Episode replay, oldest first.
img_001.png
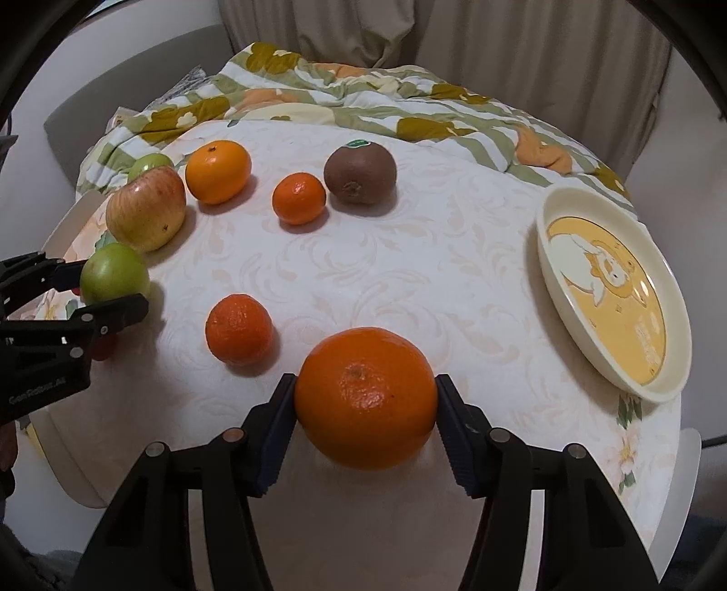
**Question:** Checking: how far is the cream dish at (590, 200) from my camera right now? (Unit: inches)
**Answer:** roughly 7.3 inches

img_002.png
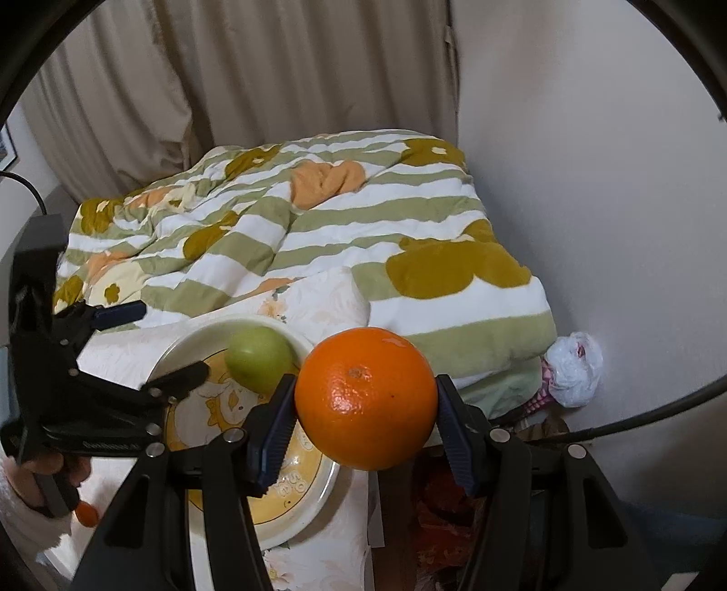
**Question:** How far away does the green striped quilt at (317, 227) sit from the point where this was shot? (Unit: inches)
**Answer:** roughly 25.4 inches

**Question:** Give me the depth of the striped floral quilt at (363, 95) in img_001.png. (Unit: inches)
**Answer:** roughly 26.0 inches

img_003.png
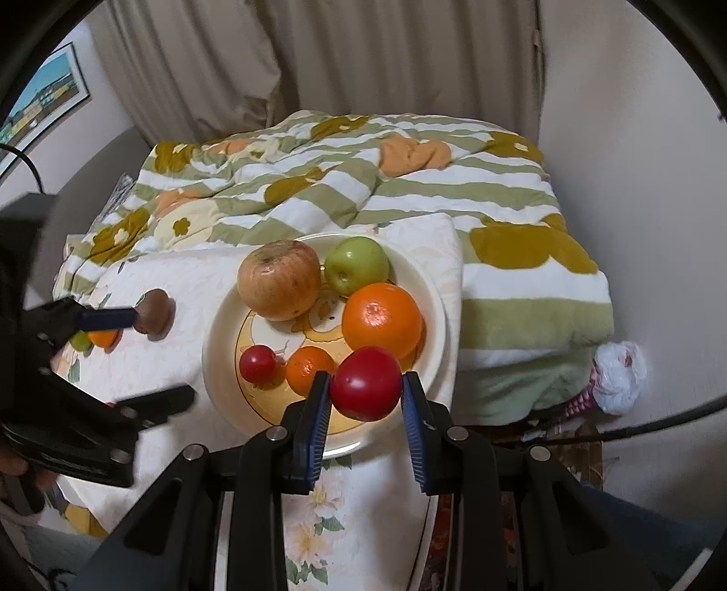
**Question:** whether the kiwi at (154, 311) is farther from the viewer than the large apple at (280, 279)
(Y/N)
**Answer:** Y

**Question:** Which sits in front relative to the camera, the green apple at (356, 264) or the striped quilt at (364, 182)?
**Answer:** the green apple

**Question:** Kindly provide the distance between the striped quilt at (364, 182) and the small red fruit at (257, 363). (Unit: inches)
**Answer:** roughly 22.8 inches

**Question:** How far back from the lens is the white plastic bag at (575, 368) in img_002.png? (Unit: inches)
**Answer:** roughly 17.5 inches

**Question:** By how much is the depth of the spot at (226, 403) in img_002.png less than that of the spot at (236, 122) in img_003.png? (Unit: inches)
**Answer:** 33.2 inches

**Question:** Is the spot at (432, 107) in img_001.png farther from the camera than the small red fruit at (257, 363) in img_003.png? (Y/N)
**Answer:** Y

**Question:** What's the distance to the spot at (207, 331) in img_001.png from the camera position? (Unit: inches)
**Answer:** roughly 4.8 inches

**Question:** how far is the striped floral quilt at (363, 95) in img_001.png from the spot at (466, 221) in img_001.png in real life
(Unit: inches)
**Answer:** roughly 29.6 inches

